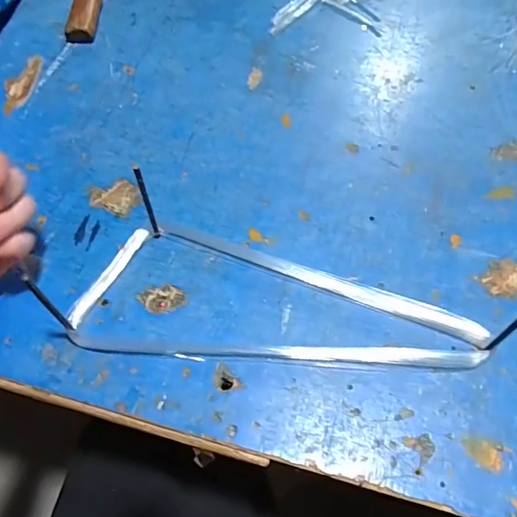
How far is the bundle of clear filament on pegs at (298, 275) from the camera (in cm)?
31.8
